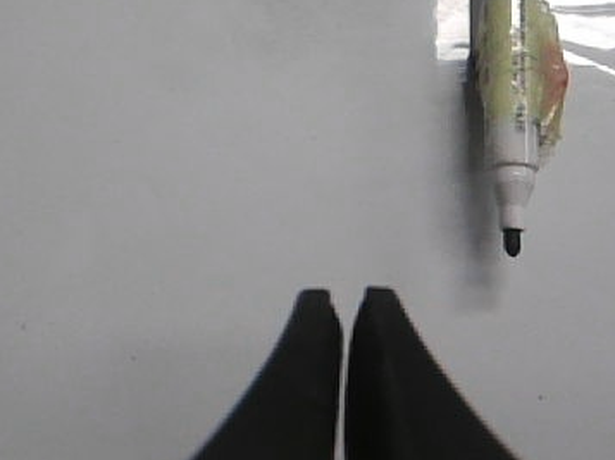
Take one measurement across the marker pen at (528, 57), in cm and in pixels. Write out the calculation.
Physical span ≈ 2.9 cm
Endpoints: (470, 68), (562, 52)
Span in pixels = sqrt((562 - 470)^2 + (68 - 52)^2) = 93 px
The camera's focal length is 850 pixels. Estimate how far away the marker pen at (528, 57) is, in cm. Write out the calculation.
Distance from the camera = focal length * physical span / span in pixels = 850 * 2.9 / 93 = 26.5 cm
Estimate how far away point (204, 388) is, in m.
0.257
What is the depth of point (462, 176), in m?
0.277
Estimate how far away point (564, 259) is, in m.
0.264
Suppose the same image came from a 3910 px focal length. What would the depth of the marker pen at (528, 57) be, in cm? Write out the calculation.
Distance from the camera = focal length * physical span / span in pixels = 3910 * 2.9 / 93 = 121.9 cm
